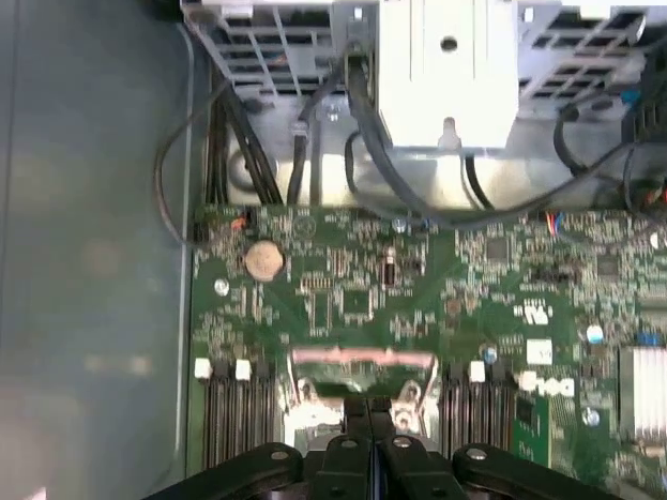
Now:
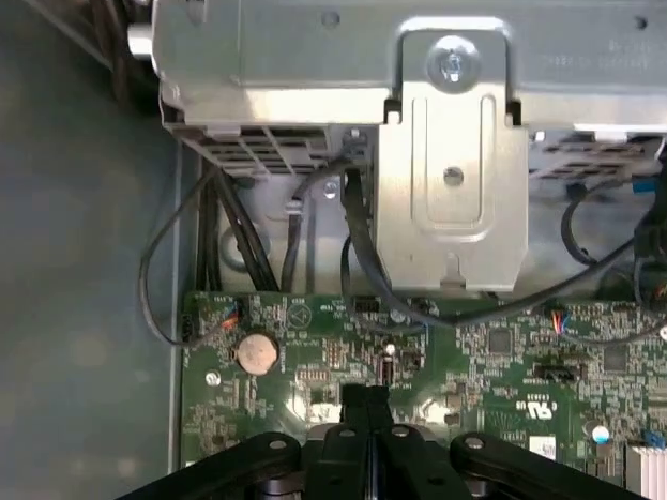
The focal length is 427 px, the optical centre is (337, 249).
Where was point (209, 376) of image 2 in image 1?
[218, 284]
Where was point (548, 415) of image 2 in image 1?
[544, 320]
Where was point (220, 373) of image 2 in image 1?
[228, 281]
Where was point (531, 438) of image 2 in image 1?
[528, 342]
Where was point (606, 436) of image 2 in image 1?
[600, 336]
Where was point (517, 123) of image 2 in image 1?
out of view
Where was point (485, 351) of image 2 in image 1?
[483, 258]
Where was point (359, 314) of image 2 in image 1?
[361, 224]
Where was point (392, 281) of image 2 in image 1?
[393, 137]
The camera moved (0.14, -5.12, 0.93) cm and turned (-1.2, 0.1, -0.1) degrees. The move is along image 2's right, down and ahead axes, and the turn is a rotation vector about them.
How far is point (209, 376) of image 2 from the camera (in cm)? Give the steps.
In image 1: (218, 284)
Lens distortion: small
Without the rotation = (218, 284) rotated by (1.2, -0.1, 0.1) degrees = (217, 275)
Parallax in y = 275 - 376 = -101 px
Pixels from centre = 275 - 249 = 26 px
Depth = (focal length * move down - pixels from centre * move ahead) / parallax = (427 * (-5.12) - 26 * 0.93) / (-101) = (-2186.24 - 24.18) / (-101) = -2210.42 / (-101) = 21.9 cm
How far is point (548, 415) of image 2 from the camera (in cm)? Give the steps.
In image 1: (544, 320)
Lens distortion: small
Without the rotation = (544, 320) rotated by (1.2, -0.1, 0.1) degrees = (542, 311)
Parallax in y = 311 - 415 = -104 px
Pixels from centre = 311 - 249 = 62 px
Depth = (focal length * move down - pixels from centre * move ahead) / parallax = (427 * (-5.12) - 62 * 0.93) / (-104) = (-2186.24 - 57.66) / (-104) = -2243.9 / (-104) = 21.6 cm
